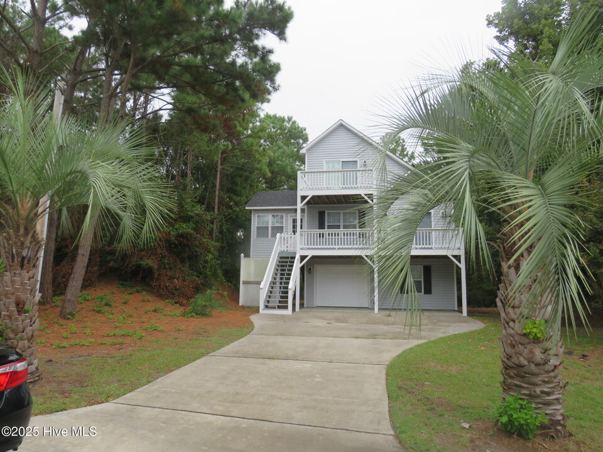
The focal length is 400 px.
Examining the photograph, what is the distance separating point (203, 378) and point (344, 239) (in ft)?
35.1

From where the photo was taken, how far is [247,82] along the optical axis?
1288cm

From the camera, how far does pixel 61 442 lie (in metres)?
3.79

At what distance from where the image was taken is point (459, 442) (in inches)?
154

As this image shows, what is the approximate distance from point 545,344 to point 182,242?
46.6 ft

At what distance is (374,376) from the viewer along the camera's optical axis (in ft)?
21.0

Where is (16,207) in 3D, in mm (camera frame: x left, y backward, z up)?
(3785, -5266, 246)

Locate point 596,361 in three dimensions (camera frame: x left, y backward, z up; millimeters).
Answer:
(-5662, -7609, -2611)

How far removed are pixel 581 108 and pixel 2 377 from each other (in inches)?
203

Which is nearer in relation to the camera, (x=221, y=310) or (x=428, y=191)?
(x=428, y=191)

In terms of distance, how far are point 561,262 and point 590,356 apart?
705cm

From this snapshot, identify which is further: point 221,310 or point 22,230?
point 221,310

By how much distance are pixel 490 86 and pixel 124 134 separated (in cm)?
575

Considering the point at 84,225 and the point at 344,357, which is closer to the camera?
the point at 84,225

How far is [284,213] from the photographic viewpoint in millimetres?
19453

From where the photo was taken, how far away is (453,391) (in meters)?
5.61

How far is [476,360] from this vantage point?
7.53 m

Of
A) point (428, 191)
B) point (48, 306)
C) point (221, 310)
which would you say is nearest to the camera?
point (428, 191)

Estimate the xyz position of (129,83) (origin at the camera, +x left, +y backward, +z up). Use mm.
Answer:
(5608, -12891, 4627)

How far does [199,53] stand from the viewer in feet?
41.5

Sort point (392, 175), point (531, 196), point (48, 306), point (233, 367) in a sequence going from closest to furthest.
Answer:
1. point (531, 196)
2. point (392, 175)
3. point (233, 367)
4. point (48, 306)

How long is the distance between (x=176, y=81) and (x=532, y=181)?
12.7 meters

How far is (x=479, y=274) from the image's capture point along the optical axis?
71.1 ft
